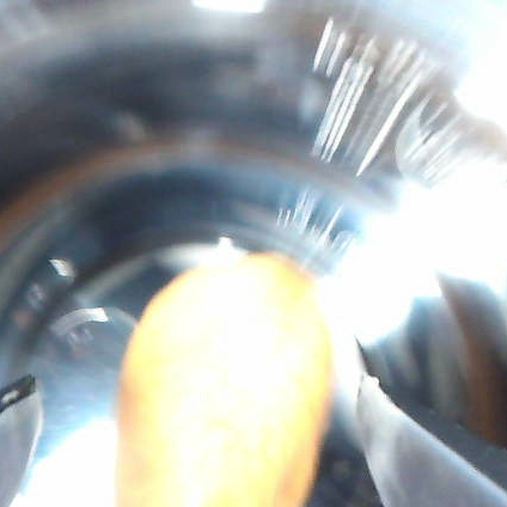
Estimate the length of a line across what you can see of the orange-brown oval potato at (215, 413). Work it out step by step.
Real size ~ 5.1 cm
Endpoints: (117, 411), (326, 416)
Size in the image = sqrt((326 - 117)**2 + (416 - 411)**2) = 209 px
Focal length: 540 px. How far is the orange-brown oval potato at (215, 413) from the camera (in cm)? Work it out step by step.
Distance from the camera = focal length * real size / size in the image = 540 * 5.1 / 209 = 13.2 cm
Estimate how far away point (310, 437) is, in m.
0.127
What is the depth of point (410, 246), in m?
0.182
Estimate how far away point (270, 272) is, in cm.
13.7
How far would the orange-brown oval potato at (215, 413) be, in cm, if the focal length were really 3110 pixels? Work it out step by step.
Distance from the camera = focal length * real size / size in the image = 3110 * 5.1 / 209 = 75.9 cm
